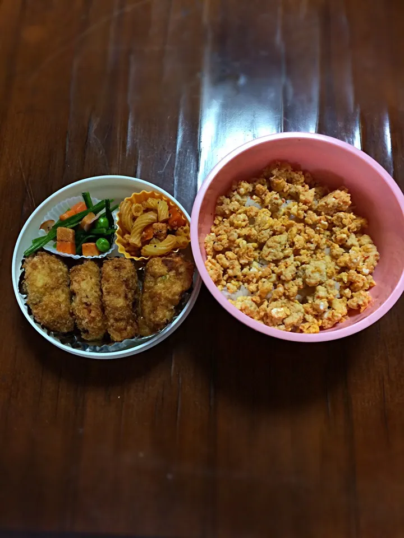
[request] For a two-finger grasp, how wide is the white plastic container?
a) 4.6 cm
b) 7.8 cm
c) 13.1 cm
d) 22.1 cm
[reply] c
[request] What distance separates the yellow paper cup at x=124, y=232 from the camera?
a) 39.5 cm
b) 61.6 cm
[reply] a
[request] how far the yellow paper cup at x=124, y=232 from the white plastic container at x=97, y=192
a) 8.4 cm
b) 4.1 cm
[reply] b
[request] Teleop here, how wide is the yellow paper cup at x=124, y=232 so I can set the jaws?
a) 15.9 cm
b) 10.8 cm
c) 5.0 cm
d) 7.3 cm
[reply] c
